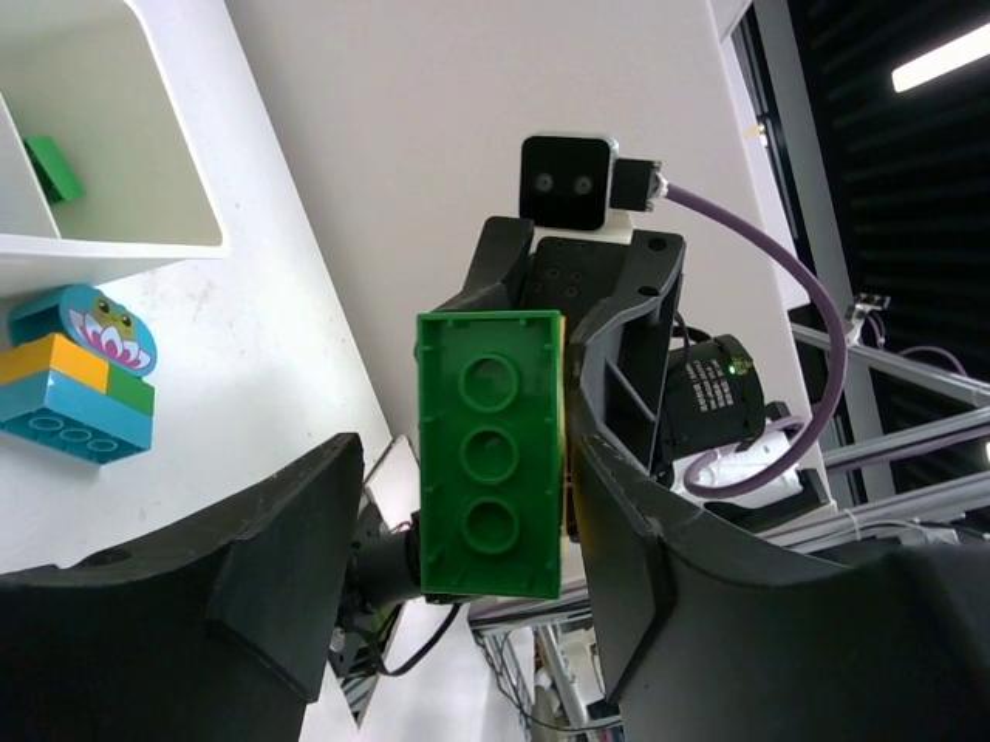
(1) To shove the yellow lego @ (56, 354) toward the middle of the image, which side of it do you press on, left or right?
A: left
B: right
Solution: A
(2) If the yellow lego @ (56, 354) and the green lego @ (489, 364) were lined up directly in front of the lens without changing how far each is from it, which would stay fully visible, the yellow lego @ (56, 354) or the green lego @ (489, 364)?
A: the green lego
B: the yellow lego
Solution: A
